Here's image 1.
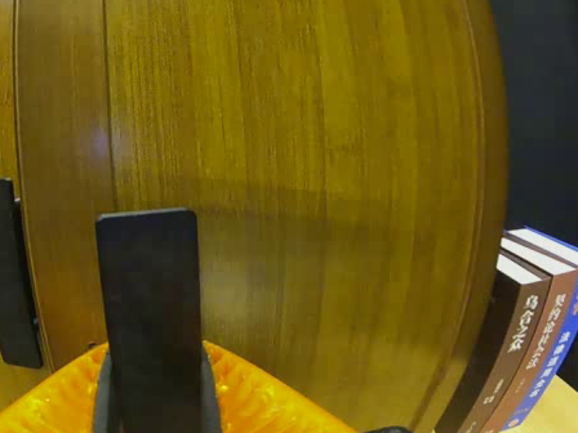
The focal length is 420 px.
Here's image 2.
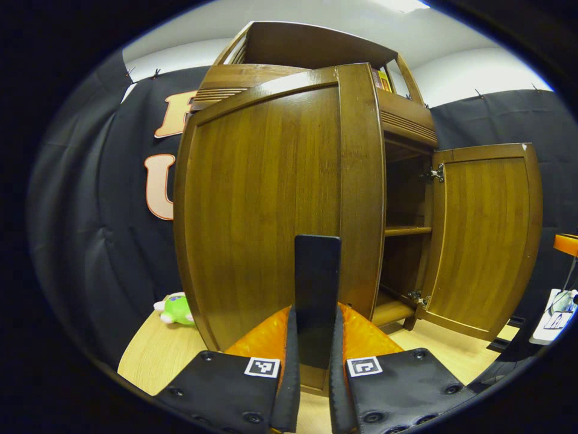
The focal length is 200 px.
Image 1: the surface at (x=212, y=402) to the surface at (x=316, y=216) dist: 5.2 inches
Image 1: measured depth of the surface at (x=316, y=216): 8.7 inches
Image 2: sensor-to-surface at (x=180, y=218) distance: 10.3 inches
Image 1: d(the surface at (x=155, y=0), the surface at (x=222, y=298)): 6.6 inches
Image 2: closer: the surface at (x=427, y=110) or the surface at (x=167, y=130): The surface at (x=427, y=110)
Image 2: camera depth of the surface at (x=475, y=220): 11.1 inches
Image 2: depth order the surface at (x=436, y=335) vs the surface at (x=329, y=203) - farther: The surface at (x=436, y=335)
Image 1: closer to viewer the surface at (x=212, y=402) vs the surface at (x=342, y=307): The surface at (x=212, y=402)
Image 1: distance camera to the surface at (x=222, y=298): 8.3 inches
